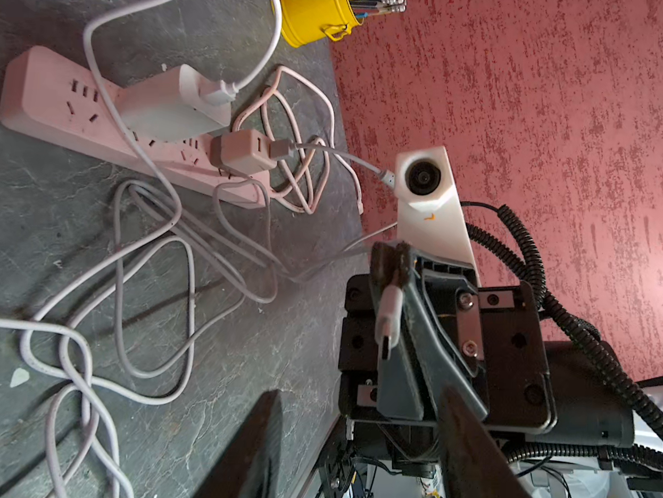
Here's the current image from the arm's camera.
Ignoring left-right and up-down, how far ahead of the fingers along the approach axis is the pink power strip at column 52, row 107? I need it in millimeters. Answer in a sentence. That'd be 145mm.
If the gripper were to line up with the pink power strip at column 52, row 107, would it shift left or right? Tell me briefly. My answer: left.
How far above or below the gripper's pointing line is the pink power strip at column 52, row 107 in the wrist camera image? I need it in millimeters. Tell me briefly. About 40mm up.
